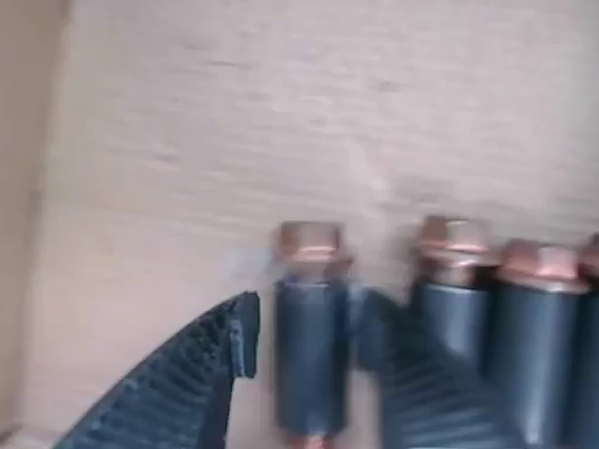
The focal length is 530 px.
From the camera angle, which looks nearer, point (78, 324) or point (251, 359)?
point (251, 359)

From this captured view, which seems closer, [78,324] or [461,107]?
[461,107]

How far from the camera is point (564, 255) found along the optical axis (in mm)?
115

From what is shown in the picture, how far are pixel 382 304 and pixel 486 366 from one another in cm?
2.9

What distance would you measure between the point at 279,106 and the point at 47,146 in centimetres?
7.1

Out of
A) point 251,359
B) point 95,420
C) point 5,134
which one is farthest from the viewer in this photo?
point 5,134

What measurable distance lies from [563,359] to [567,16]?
0.08 metres

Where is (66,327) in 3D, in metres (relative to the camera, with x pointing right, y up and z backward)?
(-0.068, -0.030, -0.159)

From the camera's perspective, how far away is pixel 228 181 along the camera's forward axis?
14.6cm

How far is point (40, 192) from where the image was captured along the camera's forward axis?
159mm

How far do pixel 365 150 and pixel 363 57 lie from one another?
0.080 ft

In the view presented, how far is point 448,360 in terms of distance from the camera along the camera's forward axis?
0.329 feet

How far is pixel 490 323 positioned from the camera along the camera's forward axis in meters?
0.12

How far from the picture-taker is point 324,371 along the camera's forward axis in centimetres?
12.6

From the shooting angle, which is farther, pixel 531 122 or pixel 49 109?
pixel 49 109

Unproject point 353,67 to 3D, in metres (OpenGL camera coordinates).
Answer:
(0.014, 0.042, -0.138)

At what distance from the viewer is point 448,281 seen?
12.2cm

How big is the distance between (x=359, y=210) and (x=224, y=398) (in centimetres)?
6.0

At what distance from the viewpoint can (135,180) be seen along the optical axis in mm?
153

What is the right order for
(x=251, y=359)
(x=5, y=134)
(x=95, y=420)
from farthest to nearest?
(x=5, y=134) > (x=251, y=359) > (x=95, y=420)

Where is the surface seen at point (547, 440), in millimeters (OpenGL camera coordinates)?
(54, -47, -115)

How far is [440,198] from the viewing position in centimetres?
13.5
